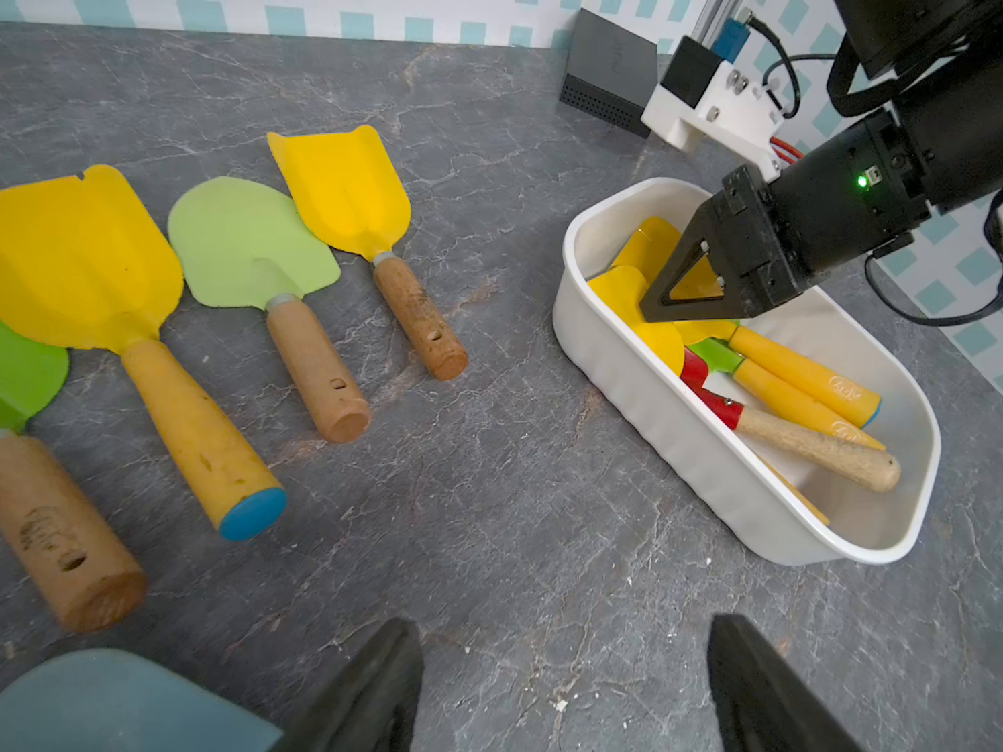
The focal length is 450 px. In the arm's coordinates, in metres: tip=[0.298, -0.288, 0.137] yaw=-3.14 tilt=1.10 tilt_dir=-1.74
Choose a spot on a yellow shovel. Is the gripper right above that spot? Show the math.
Yellow shovel: pixel (339, 172)
Spot straight below the gripper: (469, 681)
Gap right in the picture ≈ -0.116 m
Gap up in the picture ≈ 0.258 m
Picture right, in the arm's axes = (cos(yaw), sin(yaw)) = (cos(-3.14), sin(-3.14)) = (-1.000, -0.002)
Picture up, in the arm's axes = (-sin(yaw), cos(yaw)) = (0.002, -1.000)
Move = gap right × picture right + gap up × picture up = -0.116 × (-1.000, -0.002) + 0.258 × (0.002, -1.000) = (0.117, -0.258) m
New position = tip + move = (0.298, -0.288) + (0.117, -0.258) = (0.415, -0.546) m
Distance to move = √(0.117² + (-0.258)²) = 0.283 m
Lined up (within 0.02 m)? 0.283 ≥ 0.02, so no
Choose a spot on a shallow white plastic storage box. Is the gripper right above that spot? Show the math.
Shallow white plastic storage box: pixel (871, 532)
Spot straight below the gripper: (469, 681)
Gap right in the picture ≈ 0.215 m
Gap up in the picture ≈ 0.069 m
Picture right, in the arm's axes = (cos(yaw), sin(yaw)) = (cos(-3.14), sin(-3.14)) = (-1.000, -0.002)
Picture up, in the arm's axes = (-sin(yaw), cos(yaw)) = (0.002, -1.000)
Move = gap right × picture right + gap up × picture up = 0.215 × (-1.000, -0.002) + 0.069 × (0.002, -1.000) = (-0.215, -0.069) m
New position = tip + move = (0.298, -0.288) + (-0.215, -0.069) = (0.083, -0.357) m
Distance to move = √((-0.215)² + (-0.069)²) = 0.226 m
Lined up (within 0.02 m)? 0.226 ≥ 0.02, so no
